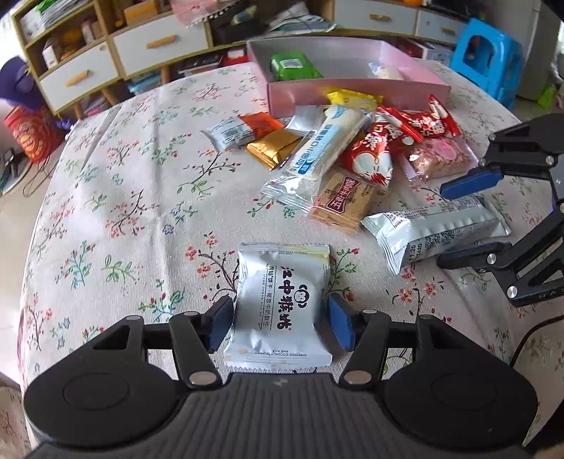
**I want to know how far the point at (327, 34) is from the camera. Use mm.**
The camera is 877 millimeters from the point at (327, 34).

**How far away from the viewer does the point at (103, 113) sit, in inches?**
Estimated at 13.1 inches.

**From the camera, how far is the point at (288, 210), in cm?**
Close to 20.3 centimeters.

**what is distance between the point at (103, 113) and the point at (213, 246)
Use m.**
Around 0.362 meters, point to point.

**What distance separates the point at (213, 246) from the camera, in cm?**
Maybe 18.9 centimeters.

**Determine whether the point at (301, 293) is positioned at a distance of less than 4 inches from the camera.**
No.

